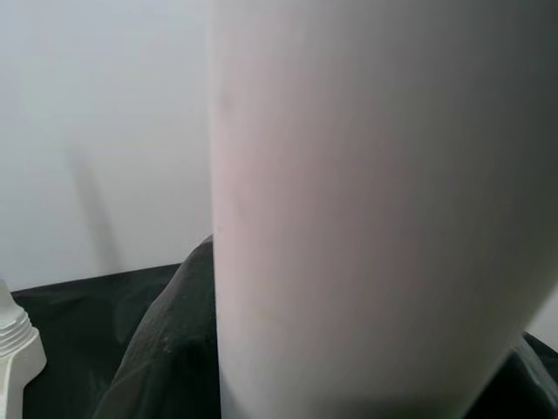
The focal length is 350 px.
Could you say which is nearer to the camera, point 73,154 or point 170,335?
point 170,335

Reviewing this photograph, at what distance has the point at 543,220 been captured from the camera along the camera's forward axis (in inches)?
1.97

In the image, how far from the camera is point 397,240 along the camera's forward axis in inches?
2.01

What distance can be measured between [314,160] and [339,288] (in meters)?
0.020

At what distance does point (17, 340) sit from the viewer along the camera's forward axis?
317 millimetres

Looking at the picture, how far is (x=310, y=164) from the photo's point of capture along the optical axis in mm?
49

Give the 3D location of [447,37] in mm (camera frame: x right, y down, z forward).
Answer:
(20, -20, 42)

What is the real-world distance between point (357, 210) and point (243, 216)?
0.73 inches

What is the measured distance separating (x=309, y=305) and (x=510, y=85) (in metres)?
0.041

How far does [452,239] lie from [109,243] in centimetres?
55.0

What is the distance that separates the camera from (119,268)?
531mm

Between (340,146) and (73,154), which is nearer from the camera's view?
(340,146)

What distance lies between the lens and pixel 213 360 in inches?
2.41

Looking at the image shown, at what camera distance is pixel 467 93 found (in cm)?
4.3

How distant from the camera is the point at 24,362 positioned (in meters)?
0.320

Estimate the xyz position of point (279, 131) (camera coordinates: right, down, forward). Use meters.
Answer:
(0.000, -0.010, 0.049)

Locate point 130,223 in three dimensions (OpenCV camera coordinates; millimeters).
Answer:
(-220, 26, 518)

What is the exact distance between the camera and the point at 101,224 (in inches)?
20.27

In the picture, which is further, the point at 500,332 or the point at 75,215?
the point at 75,215

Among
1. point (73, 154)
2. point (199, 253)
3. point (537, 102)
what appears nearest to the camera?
point (537, 102)

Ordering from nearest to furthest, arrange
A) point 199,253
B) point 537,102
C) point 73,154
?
1. point 537,102
2. point 199,253
3. point 73,154
